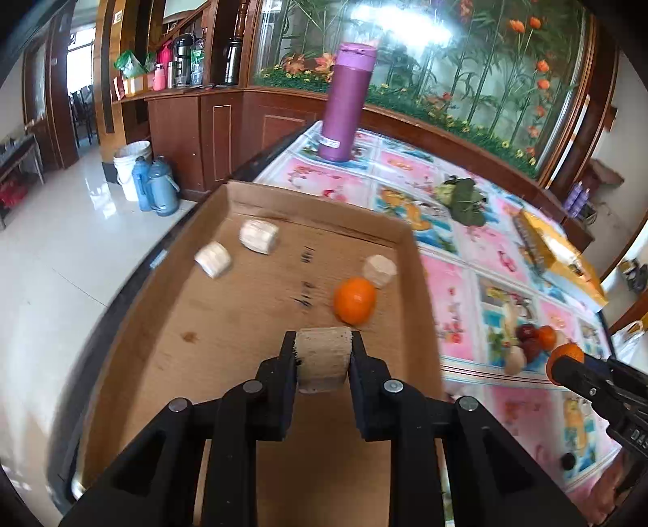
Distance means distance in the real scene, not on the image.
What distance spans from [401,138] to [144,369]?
1303 mm

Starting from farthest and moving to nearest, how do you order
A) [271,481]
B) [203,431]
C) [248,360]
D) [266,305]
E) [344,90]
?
[344,90]
[266,305]
[248,360]
[271,481]
[203,431]

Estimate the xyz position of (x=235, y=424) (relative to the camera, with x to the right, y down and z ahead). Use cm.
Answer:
(-2.6, 4.4, 6.0)

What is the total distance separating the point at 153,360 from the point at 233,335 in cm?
6.7

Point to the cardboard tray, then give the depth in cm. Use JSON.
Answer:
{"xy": [227, 324], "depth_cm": 17.6}

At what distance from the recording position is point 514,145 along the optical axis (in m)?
0.97

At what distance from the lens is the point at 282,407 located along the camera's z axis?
71mm

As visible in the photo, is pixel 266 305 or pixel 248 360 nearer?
pixel 248 360

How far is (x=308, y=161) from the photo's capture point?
0.39m

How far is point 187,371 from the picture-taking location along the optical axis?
0.477ft

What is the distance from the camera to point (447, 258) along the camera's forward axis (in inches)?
11.23

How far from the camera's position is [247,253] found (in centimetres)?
22.5

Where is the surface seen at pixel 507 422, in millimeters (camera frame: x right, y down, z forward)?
(173, 140, 153)

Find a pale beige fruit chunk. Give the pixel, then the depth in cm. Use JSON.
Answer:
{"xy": [324, 358], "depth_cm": 10.7}

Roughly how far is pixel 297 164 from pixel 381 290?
0.26 metres

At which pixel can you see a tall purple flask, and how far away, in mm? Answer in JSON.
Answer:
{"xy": [348, 102], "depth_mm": 329}

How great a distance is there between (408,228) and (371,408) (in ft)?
0.70

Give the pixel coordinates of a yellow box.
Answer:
(558, 251)

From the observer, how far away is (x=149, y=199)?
122.9 cm

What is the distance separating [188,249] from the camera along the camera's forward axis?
0.632 feet

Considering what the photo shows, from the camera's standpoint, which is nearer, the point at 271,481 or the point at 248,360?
the point at 271,481
